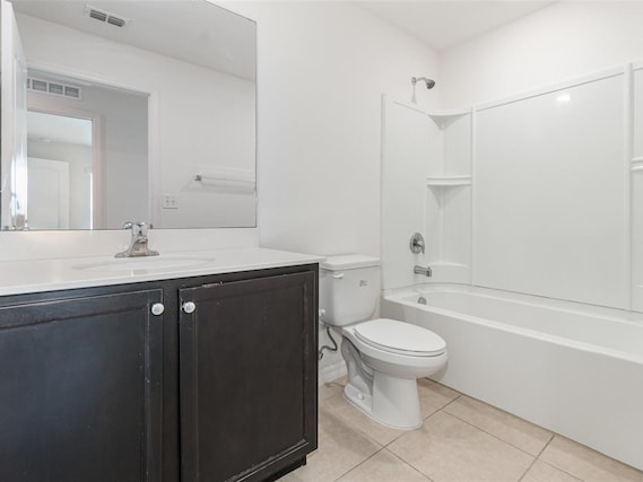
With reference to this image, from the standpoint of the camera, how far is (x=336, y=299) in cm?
182

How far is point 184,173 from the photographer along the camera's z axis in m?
1.55

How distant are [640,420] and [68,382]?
2.07 metres

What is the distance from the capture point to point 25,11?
1.22 meters

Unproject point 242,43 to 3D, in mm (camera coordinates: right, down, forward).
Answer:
(-407, -1019, 1686)

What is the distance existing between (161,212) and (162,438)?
0.92m

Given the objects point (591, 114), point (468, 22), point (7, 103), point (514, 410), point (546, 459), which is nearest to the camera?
point (7, 103)

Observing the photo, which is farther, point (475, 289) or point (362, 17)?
point (475, 289)

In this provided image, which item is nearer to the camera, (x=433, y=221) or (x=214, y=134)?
(x=214, y=134)

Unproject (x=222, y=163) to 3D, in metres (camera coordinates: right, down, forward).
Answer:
(-0.50, -0.39, 1.64)

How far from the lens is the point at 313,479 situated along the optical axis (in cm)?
132

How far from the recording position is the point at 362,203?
7.43ft

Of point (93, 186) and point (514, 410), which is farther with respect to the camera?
point (514, 410)

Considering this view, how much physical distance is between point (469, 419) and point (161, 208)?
6.14 feet

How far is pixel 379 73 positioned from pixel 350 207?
1.00 meters

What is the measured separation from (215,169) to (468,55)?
2.33 meters

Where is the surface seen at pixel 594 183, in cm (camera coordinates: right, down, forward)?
(172, -36, 203)

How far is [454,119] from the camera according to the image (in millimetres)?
2726

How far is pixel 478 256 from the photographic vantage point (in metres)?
2.61

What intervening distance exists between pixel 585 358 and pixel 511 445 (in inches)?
21.0

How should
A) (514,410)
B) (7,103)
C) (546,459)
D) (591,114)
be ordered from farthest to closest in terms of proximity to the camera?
(591,114) → (514,410) → (546,459) → (7,103)

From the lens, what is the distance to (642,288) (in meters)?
1.85

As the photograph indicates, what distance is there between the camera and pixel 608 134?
1.97 metres
